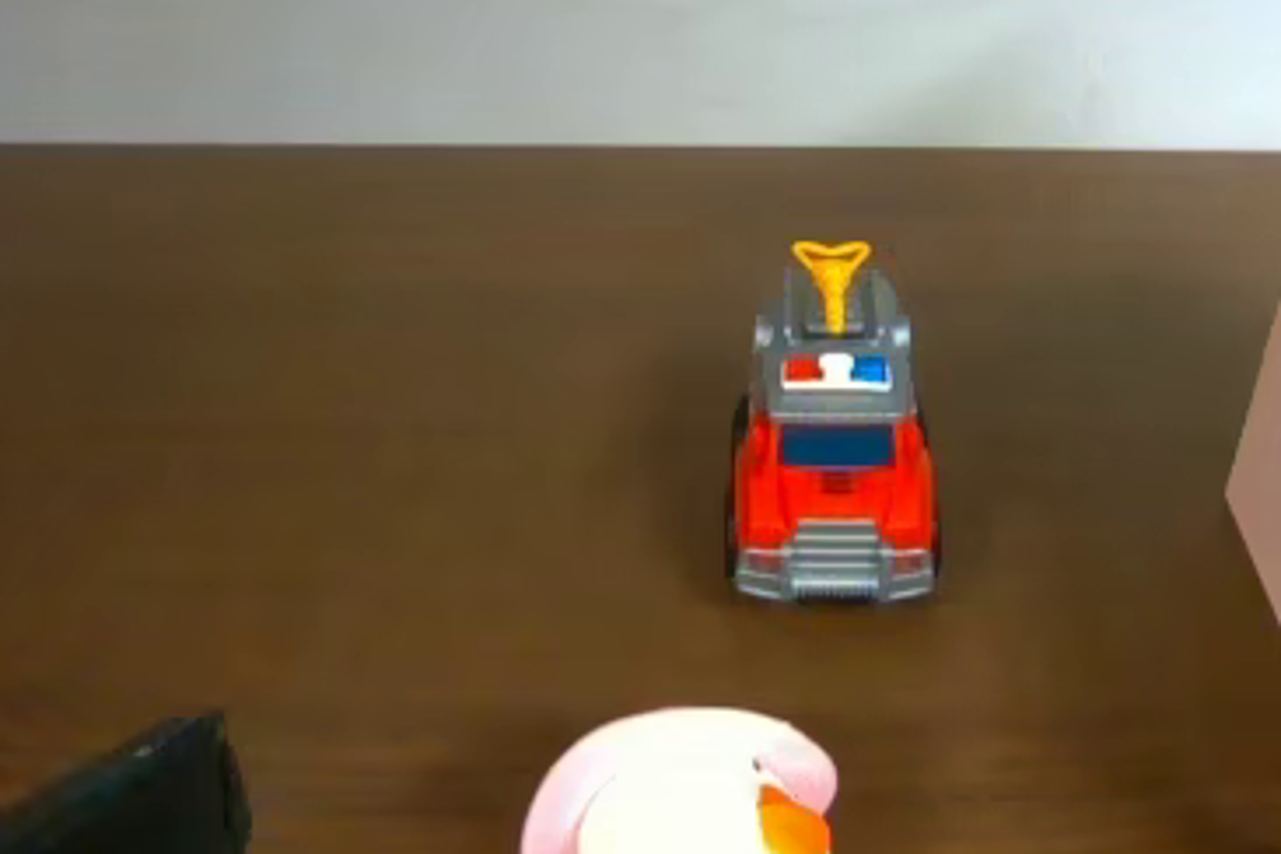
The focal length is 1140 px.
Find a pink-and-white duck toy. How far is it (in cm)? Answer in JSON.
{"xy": [684, 831], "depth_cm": 23.0}
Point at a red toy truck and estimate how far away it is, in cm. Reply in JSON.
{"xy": [838, 470], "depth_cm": 32.3}
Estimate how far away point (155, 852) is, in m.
0.083
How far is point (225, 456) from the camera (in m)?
0.404
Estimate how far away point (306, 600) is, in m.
0.346
